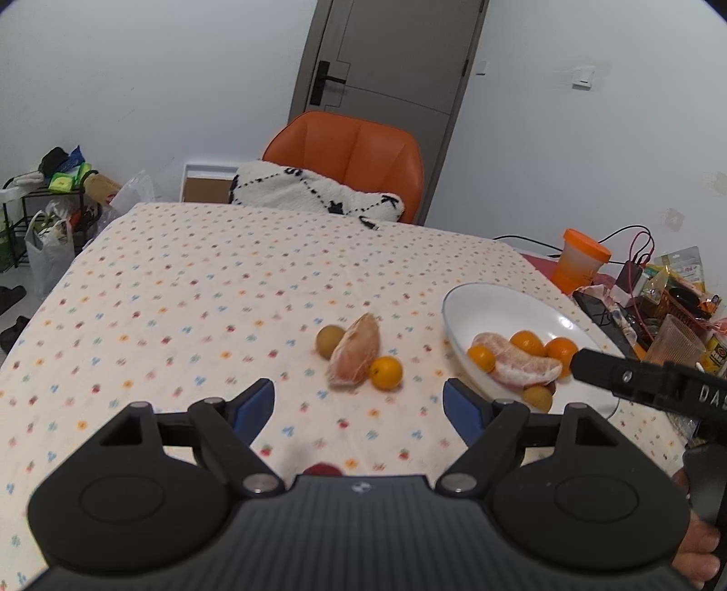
1. Is the small orange at x=385, y=372 too broad to fit between fingers with a 5 cm opening? Reply YES or NO.
NO.
2. Taking the white plate at x=473, y=308 as the reference, is the orange-lidded cup closer or farther from the camera's point of view?
Farther.
3. If the small orange at x=385, y=372 is the reference, is the orange-lidded cup closer to the camera or farther away?
Farther.
4. When the orange-lidded cup is moved to the small orange at x=385, y=372, does it go right or left in the photo?
Left.
5. quick one: in the image, would the orange-lidded cup go down or up to get to the small orange at x=385, y=372?
Down.
6. left or right: which way does the yellow-green fruit at x=329, y=337 go to reach the white plate at x=473, y=308?
Right.
7. Is the orange-lidded cup farther from the camera or closer to it than the yellow-green fruit at x=329, y=337?
Farther.
